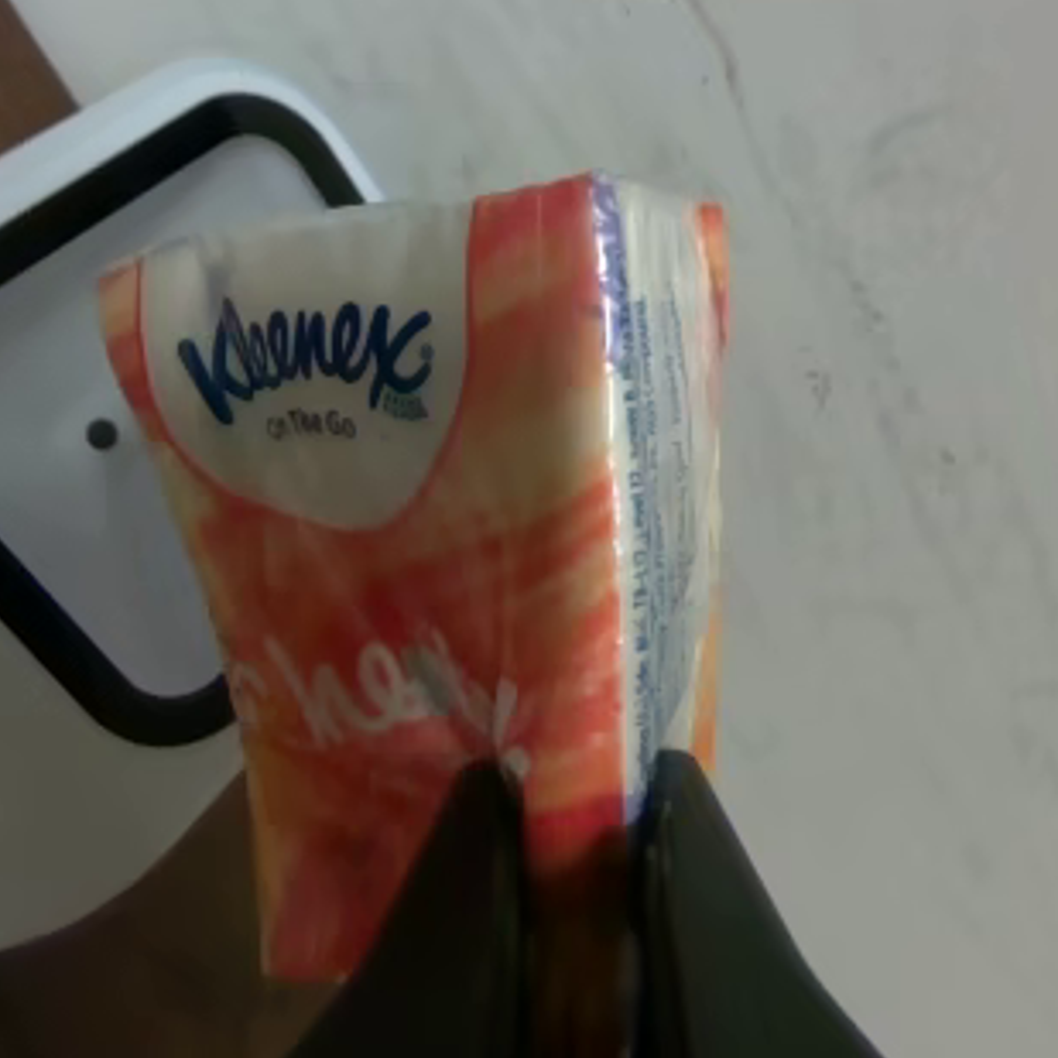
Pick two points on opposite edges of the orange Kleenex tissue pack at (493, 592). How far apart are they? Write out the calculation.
Real size ≈ 5.1 cm
Opposite edges: (395, 204), (570, 891)
Size in the image = √((570 − 395)² + (891 − 204)²) = 709 px
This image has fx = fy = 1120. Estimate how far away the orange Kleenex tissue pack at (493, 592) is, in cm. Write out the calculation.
Depth = focal length × real size ÷ size in the image = 1120 × 5.1 ÷ 709 = 8.1 cm
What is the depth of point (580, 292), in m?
0.076
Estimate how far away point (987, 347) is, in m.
0.218
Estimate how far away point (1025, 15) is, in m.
0.188
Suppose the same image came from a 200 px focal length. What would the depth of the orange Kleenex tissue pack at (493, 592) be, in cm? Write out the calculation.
Depth = focal length × real size ÷ size in the image = 200 × 5.1 ÷ 709 = 1.4 cm
